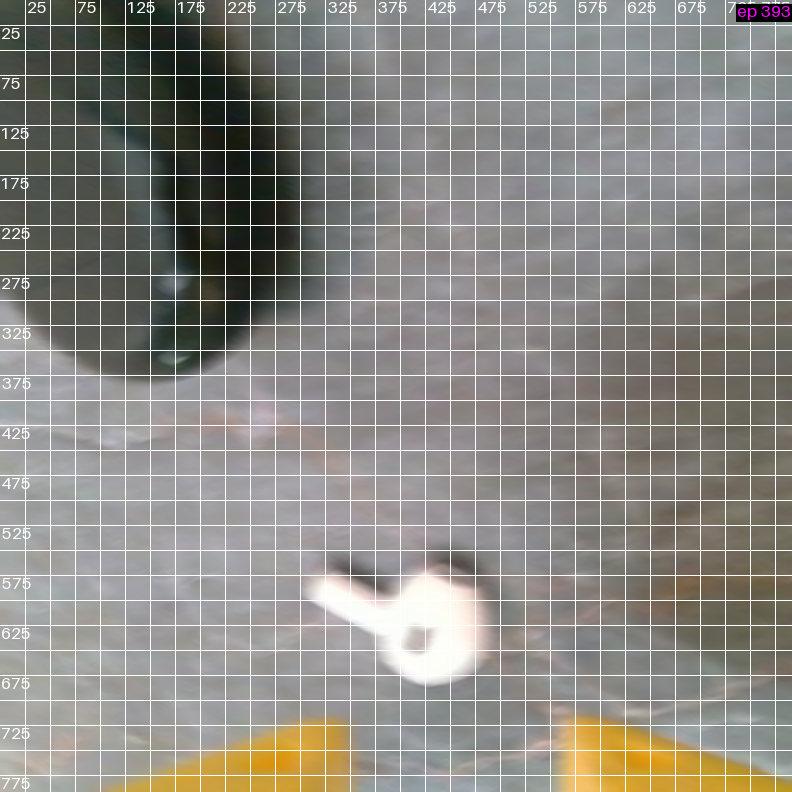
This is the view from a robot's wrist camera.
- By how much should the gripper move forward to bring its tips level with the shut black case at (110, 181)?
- 0.9 inches
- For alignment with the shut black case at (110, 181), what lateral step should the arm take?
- 1.5 inches left
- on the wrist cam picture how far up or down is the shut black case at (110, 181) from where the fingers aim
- 2.5 inches up
